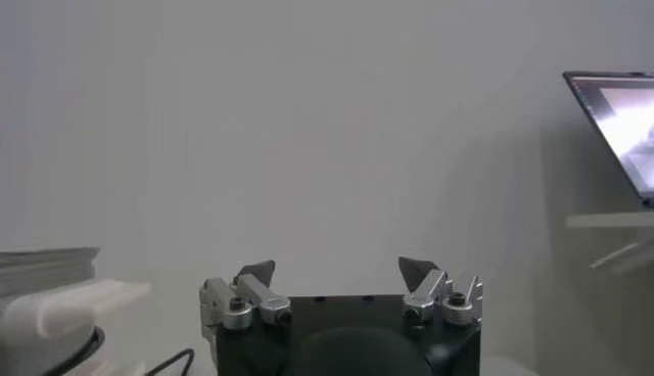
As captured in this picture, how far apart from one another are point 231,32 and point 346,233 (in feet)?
1.211

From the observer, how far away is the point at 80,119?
507 millimetres

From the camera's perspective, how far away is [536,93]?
1.948 ft

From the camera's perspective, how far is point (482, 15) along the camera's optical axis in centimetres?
59.1

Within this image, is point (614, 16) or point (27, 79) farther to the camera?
point (614, 16)

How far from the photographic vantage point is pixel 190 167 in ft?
1.705

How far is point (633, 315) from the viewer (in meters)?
0.576

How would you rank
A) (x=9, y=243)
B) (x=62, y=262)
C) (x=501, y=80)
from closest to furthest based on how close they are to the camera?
(x=62, y=262) < (x=9, y=243) < (x=501, y=80)

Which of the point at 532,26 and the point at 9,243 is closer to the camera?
the point at 9,243

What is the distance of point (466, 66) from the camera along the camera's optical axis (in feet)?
1.906

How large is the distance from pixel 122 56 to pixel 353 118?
1.217 ft

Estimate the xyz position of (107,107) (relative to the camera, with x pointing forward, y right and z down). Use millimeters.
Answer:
(512, -340, -132)

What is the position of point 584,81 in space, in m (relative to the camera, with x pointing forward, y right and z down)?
(0.536, 0.410, -0.181)

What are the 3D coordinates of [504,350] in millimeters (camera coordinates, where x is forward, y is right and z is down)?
(544, 286, 256)

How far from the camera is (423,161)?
0.559 metres

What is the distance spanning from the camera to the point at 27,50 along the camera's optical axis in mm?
501

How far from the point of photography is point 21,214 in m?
0.498

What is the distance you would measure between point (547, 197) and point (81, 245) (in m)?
0.757

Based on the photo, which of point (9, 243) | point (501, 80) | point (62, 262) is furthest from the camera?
point (501, 80)

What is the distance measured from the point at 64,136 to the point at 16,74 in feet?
0.374

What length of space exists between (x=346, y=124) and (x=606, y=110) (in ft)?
1.305

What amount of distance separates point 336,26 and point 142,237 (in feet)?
1.493

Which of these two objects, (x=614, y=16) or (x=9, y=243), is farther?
(x=614, y=16)
